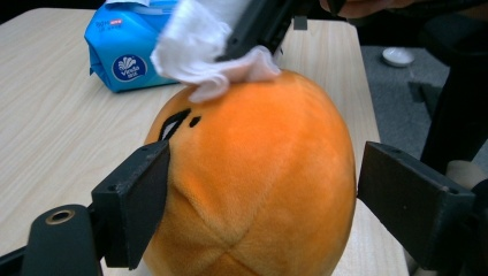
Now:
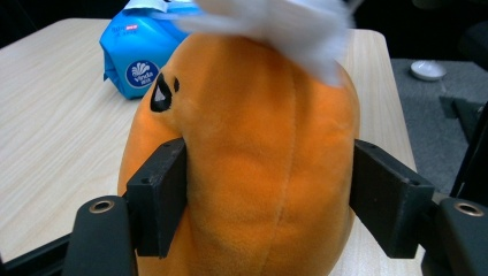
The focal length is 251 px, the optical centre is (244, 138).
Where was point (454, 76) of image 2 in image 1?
[421, 62]
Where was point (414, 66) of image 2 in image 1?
[386, 52]
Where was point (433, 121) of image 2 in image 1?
[402, 105]
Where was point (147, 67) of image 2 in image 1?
[134, 61]
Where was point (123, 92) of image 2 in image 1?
[110, 86]
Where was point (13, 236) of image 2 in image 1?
[16, 227]
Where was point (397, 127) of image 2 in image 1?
[367, 112]
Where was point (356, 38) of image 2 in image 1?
[330, 30]
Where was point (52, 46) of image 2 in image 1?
[25, 38]
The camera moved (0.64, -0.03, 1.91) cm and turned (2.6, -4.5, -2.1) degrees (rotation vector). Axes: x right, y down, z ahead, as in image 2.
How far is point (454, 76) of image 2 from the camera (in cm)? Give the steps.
Match in image 1: (421, 62)
Lens distortion: small
Without the rotation = (421, 62) rotated by (-2.6, 4.5, 2.1) degrees = (452, 77)
Shift in x = 452 - 454 = -2 px, too small to triangulate
Estimated depth ~ 133.6 cm
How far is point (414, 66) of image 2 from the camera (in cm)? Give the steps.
Match in image 1: (386, 52)
Lens distortion: small
Without the rotation = (386, 52) rotated by (-2.6, 4.5, 2.1) degrees = (414, 66)
Shift in x = 414 - 414 = 0 px, too small to triangulate
Estimated depth ~ 135.5 cm
